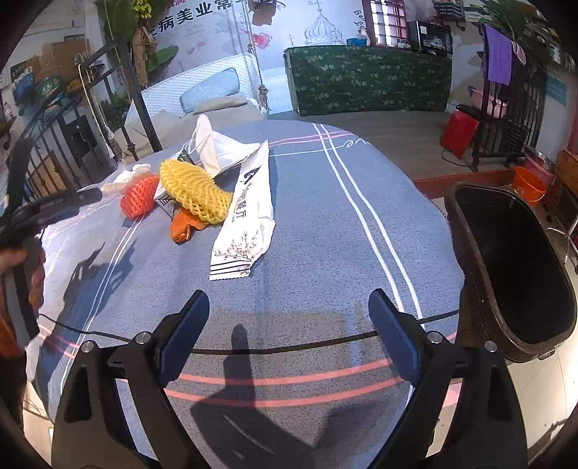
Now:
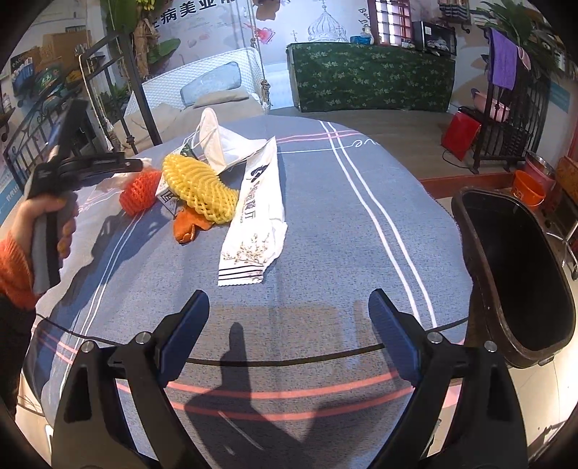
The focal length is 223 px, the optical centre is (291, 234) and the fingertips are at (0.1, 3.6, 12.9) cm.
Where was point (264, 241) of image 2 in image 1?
[253, 238]
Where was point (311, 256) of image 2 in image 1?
[296, 250]
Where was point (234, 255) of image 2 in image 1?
[225, 252]
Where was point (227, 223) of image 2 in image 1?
[220, 223]
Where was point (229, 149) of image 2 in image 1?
[224, 153]
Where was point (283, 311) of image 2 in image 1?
[268, 302]
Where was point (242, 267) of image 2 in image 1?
[232, 262]
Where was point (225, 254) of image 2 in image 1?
[217, 251]
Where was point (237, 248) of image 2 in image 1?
[228, 245]
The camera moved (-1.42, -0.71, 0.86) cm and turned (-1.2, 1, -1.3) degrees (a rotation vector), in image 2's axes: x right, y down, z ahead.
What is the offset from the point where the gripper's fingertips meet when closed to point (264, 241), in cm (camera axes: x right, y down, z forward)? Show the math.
Same point in image 1: (253, 238)
Lens distortion: small
Corrected for the turn = (253, 238) rotated by (1.2, -1, 1.3) degrees = (249, 232)
Shift in x = 249 - 264 = -15 px
Pixels from centre = 249 - 291 = -42 px
Depth = (focal length * move right - pixels from centre * move ahead) / shift = (223 * (-1.42) - (-42) * 0.86) / (-15) = (-316.66 - (-36.12)) / (-15) = -280.54 / (-15) = 18.7 cm
Right of the camera = (x - centre x) * depth / focal length = (264 - 291) * 18.7 / 223 = -2.3 cm
Down from the camera = (y - centre y) * depth / focal length = (241 - 234) * 18.7 / 223 = 0.6 cm
Offset = (right, down, depth) - fingertips = (-2.3, 0.6, 18.7) - (0.1, 3.6, 12.9) = (-2.4, -3.0, 5.8) cm
Between the fingers? no
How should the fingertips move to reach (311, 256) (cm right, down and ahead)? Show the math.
Same point in image 1: (296, 250)
Lens distortion: small
Corrected for the turn = (296, 250) rotated by (1.2, -1, 1.3) degrees = (292, 245)
Shift in x = 292 - 311 = -19 px
Pixels from centre = 292 - 291 = 1 px
Depth = (focal length * move right - pixels from centre * move ahead) / shift = (223 * (-1.42) - 1 * 0.86) / (-19) = (-316.66 - 0.86) / (-19) = -317.52 / (-19) = 16.7 cm
Right of the camera = (x - centre x) * depth / focal length = (311 - 291) * 16.7 / 223 = 1.5 cm
Down from the camera = (y - centre y) * depth / focal length = (256 - 234) * 16.7 / 223 = 1.6 cm
Offset = (right, down, depth) - fingertips = (1.5, 1.6, 16.7) - (0.1, 3.6, 12.9) = (1.4, -2.0, 3.8) cm
Between the fingers? no
